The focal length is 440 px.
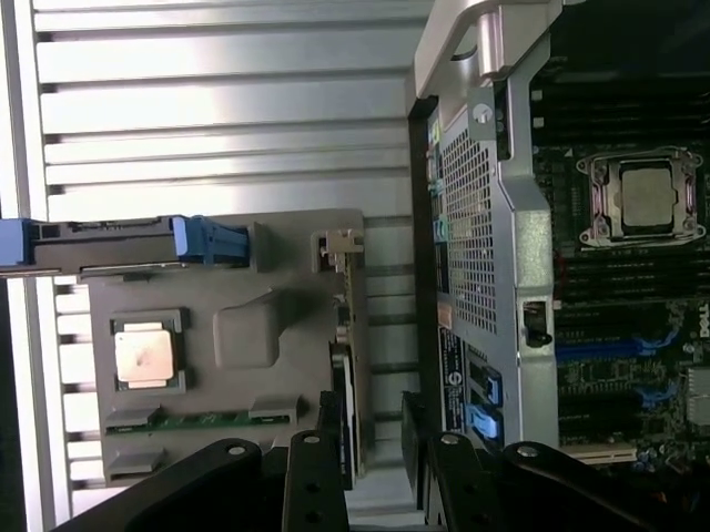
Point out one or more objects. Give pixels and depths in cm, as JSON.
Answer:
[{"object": "gpu", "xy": [351, 377], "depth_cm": 27.3}]

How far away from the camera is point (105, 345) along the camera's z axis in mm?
339

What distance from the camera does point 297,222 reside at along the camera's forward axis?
1.138 feet

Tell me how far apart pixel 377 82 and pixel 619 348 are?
0.28 metres

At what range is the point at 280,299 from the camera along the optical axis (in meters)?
0.31

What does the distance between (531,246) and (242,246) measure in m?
0.18

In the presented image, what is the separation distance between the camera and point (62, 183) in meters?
0.35

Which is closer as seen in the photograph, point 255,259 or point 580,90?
point 255,259

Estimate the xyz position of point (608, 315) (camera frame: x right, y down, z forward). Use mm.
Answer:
(200, 35, 340)

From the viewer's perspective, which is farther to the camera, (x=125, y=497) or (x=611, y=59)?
(x=611, y=59)

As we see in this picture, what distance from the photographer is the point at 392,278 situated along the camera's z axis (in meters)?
0.35

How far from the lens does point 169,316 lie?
1.077 feet

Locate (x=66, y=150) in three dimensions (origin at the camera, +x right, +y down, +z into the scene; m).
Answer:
(-0.231, -0.097, 0.346)

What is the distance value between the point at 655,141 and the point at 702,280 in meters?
0.12

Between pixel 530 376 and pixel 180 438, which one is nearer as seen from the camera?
pixel 530 376

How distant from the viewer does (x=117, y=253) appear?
0.19 m

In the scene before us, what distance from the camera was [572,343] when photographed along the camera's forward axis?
0.34 metres

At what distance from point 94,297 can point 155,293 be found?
0.05 metres
